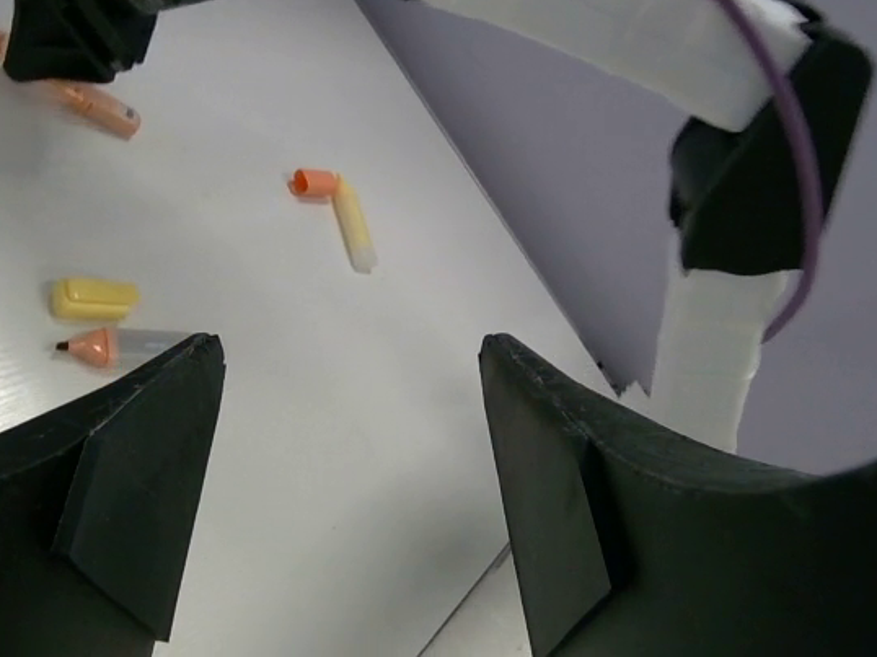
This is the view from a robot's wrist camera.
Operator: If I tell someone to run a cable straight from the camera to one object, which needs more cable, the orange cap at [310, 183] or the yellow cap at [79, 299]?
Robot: the orange cap
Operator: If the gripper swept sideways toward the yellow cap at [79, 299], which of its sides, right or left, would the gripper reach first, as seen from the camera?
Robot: right
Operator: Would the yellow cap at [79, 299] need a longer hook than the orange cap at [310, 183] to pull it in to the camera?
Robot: no
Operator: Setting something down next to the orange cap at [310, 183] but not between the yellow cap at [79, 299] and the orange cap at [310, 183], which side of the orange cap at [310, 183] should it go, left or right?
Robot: right
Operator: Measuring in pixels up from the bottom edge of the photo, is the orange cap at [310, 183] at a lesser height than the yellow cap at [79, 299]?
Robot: no
